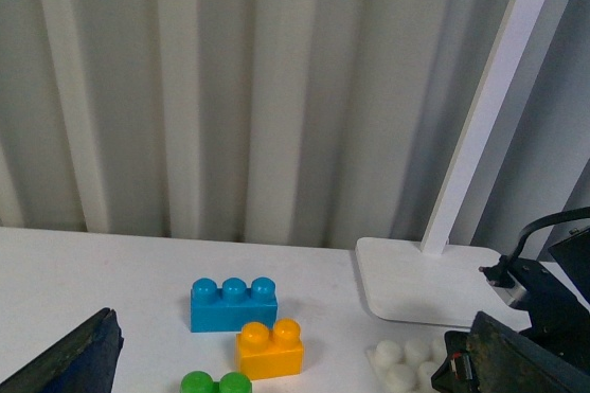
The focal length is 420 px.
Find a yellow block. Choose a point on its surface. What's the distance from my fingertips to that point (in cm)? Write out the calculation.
Where the fingertips would meet: at (293, 322), depth ≈ 10.2 cm
Yellow block: at (271, 349), depth ≈ 41.6 cm
Ahead = object depth - fingertip depth = 41.6 - 10.2 = 31.4 cm
Right of the fingertips ≈ 1.1 cm
Down from the fingertips ≈ 8.3 cm
Distance = √(ahead² + right² + down²) = √(31.4² + 1.1² + 8.3²) = 32.5 cm
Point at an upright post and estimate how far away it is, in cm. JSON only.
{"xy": [465, 144], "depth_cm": 51.1}
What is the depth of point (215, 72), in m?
0.574
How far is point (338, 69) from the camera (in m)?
0.581
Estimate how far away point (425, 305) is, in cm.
53.2
